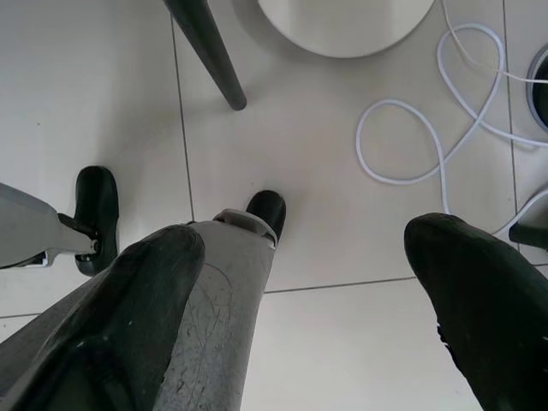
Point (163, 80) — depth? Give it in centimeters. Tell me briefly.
Estimated at 62.1 centimeters.
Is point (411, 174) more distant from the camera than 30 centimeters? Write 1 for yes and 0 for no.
1
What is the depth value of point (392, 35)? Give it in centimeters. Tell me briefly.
57.2 centimeters from the camera.
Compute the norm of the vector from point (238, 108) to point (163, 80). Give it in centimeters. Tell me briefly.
That's roughly 14.9 centimeters.
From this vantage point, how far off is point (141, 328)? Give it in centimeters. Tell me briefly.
Maybe 6.6 centimeters.
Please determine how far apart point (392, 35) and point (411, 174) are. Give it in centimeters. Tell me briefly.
Roughly 23.6 centimeters.
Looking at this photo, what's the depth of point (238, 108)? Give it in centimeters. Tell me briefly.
Point (238, 108) sits about 60.0 centimeters away.
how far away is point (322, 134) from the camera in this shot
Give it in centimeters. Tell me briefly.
Estimated at 61.5 centimeters.
